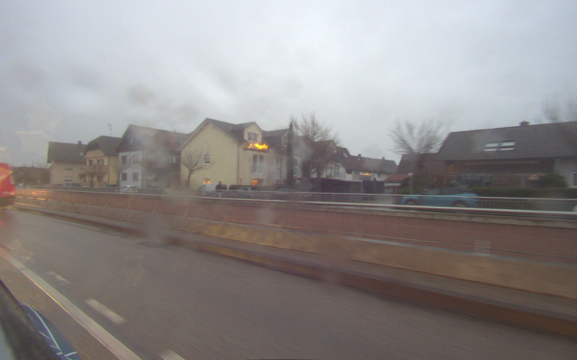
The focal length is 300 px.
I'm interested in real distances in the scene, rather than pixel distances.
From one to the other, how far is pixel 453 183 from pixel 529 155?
6.49m

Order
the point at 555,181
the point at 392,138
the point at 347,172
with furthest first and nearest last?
the point at 347,172 → the point at 555,181 → the point at 392,138

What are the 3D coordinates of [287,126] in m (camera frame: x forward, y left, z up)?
(32.74, -0.38, 5.58)

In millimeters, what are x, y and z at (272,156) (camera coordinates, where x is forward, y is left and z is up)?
(37919, 1464, 2796)

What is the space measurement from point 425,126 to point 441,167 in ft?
55.8

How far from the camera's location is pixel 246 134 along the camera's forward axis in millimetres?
35348

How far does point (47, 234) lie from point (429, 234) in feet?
45.6

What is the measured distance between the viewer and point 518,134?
30.0 m

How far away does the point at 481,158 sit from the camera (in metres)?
28.6

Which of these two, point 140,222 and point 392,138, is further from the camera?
point 392,138

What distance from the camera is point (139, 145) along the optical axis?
150 ft

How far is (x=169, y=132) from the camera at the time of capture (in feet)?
171

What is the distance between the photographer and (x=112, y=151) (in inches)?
2108

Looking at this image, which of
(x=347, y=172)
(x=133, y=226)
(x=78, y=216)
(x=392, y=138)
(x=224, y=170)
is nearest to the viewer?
(x=133, y=226)

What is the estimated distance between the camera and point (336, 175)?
160 feet

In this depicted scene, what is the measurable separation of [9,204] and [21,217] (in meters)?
1.21

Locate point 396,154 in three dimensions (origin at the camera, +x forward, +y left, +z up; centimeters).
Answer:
(1539, -577, 123)

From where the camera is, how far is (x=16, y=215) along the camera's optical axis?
601 inches

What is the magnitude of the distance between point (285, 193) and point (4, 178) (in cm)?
1437

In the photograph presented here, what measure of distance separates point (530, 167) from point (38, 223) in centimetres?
3662

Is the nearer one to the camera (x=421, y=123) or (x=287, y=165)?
(x=421, y=123)

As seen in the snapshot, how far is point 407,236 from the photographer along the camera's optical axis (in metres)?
13.1

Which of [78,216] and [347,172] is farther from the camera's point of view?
[347,172]
